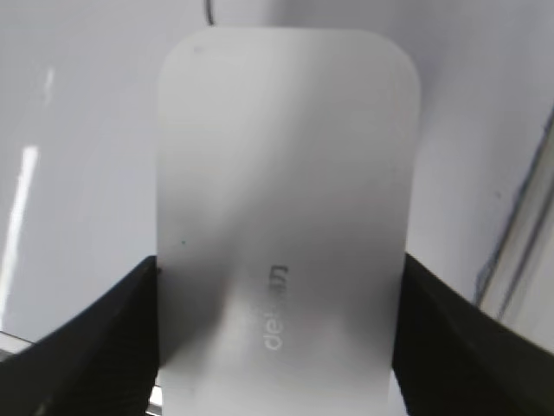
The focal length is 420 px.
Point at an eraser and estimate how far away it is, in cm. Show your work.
Pixel: (281, 217)
Endpoints: (157, 221), (407, 221)
Size in the image = 407 - 157 = 250 px
Physical size ≈ 6.0 cm
Distance from the camera = focal length * physical size / size in the image = 420 * 6.0 / 250 = 10.1 cm
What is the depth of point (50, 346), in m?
0.07
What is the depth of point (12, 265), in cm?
25.0
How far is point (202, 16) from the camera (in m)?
0.21
